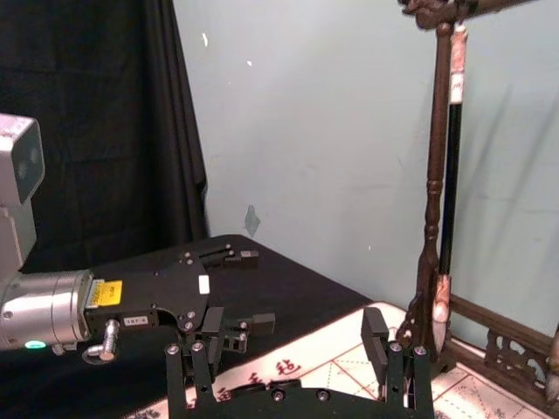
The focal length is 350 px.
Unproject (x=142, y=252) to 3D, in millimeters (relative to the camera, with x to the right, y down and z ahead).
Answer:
(-360, 115, 917)

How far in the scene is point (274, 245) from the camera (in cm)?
71.9

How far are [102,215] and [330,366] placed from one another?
27.01 inches

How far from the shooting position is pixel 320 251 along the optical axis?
595 mm

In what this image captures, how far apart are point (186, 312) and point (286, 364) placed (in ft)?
0.532

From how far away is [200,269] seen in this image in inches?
12.33

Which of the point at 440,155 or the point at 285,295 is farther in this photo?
the point at 285,295

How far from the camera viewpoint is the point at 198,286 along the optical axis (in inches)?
11.67

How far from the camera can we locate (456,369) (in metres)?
0.354

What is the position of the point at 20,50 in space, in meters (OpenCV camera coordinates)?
(-0.514, -0.319, 0.682)

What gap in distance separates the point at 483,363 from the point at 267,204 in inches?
19.48

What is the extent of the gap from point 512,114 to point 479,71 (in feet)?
0.180

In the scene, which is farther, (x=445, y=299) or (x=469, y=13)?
(x=445, y=299)

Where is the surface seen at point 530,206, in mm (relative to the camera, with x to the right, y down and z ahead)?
(238, -3, 320)

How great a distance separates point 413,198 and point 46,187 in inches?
29.36

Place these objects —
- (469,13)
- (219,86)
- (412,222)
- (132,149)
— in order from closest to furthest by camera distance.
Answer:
1. (469,13)
2. (412,222)
3. (219,86)
4. (132,149)

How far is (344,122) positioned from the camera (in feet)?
1.647

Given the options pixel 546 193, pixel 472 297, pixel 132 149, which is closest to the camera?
pixel 546 193

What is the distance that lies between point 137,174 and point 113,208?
104 mm

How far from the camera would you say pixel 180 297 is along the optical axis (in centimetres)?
28.7

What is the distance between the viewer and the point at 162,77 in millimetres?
840

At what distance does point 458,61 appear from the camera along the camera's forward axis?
0.799ft

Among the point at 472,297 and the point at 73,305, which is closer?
the point at 73,305
